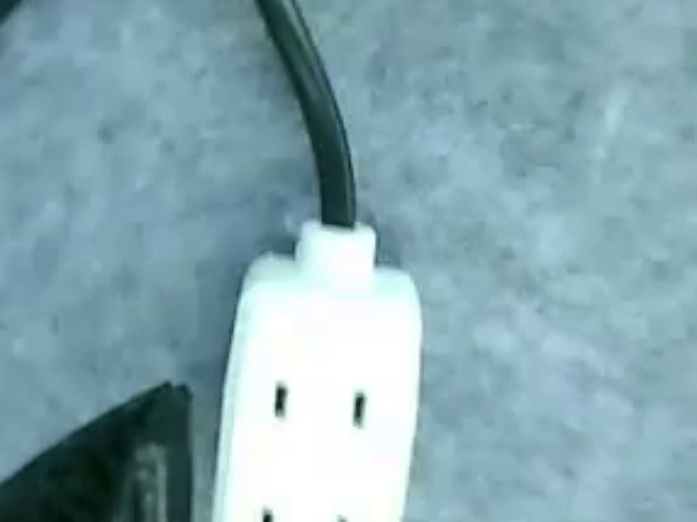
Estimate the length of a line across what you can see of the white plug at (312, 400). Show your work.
Physical size ≈ 2.9 cm
Opposite edges: (226, 390), (415, 412)
Apparent size = √((415 - 226)² + (412 - 390)²) = 190 px
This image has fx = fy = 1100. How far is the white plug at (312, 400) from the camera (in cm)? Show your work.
Depth = focal length × physical size / apparent size = 1100 × 2.9 / 190 = 16.8 cm
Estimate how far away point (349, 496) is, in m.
0.167
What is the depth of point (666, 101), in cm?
16.7
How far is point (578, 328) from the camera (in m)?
0.180
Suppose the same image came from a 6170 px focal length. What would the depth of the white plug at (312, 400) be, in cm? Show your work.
Depth = focal length × physical size / apparent size = 6170 × 2.9 / 190 = 94.2 cm
